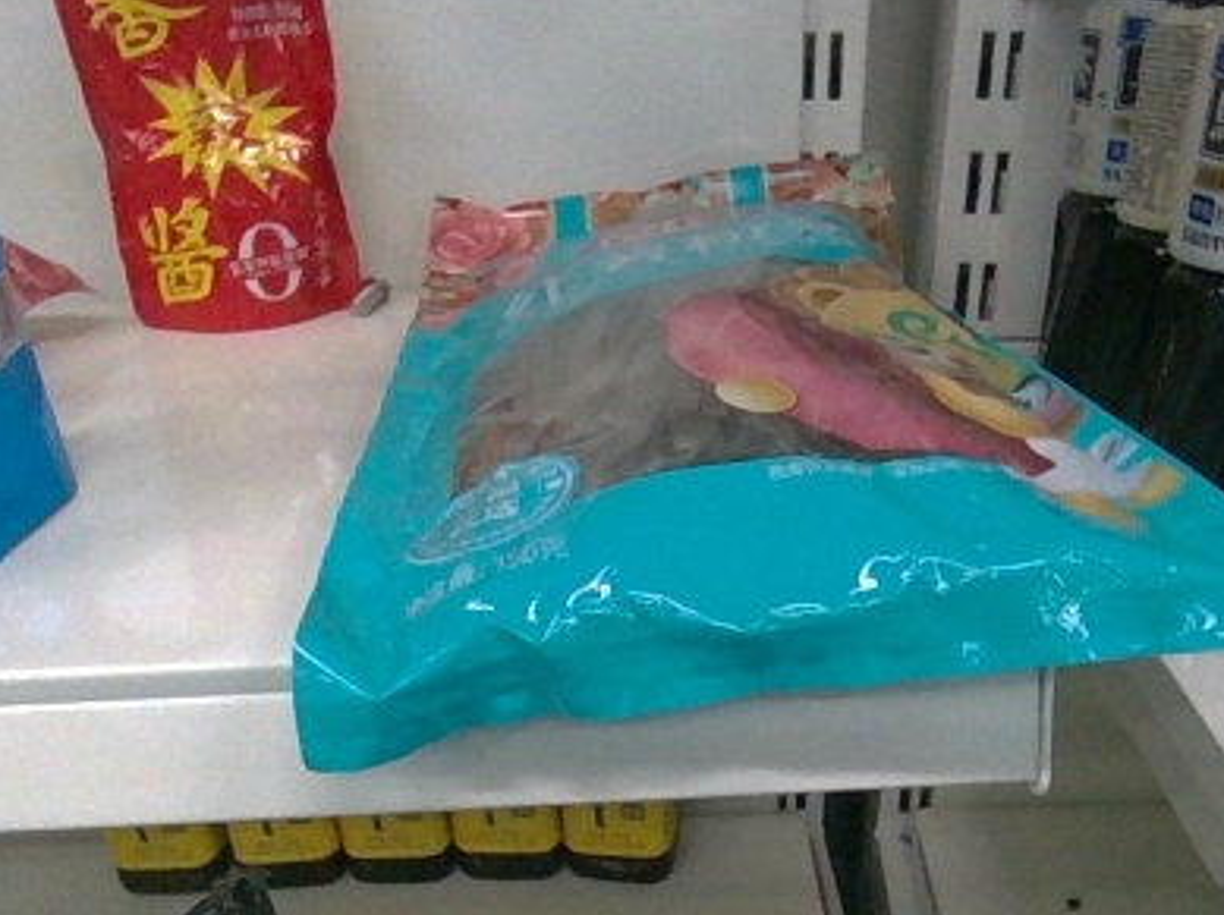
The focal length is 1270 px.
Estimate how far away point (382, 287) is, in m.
0.551
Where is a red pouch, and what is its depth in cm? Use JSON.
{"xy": [190, 11], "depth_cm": 47.1}
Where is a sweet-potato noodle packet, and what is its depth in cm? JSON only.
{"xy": [687, 460], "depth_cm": 28.1}
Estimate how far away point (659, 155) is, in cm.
55.6
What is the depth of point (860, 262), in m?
0.397
